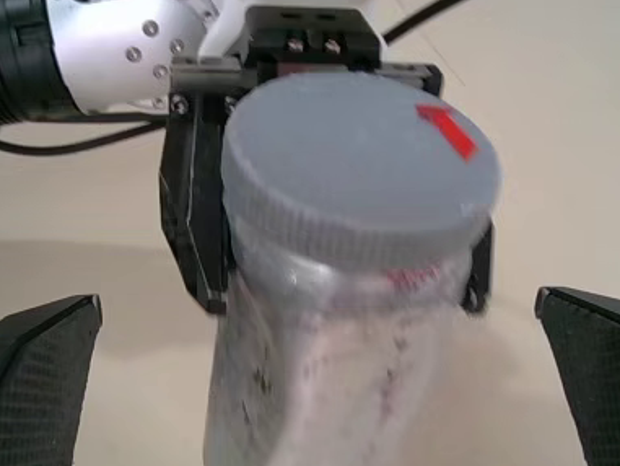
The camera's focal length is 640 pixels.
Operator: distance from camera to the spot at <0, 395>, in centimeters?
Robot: 6.6 centimeters
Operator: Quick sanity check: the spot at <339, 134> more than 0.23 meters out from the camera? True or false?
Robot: False
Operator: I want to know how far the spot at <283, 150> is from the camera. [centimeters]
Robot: 10.4 centimeters
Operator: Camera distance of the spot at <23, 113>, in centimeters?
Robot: 24.6 centimeters
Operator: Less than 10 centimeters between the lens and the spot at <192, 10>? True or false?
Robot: False
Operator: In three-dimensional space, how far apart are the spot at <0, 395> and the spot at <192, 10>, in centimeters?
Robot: 19.1 centimeters
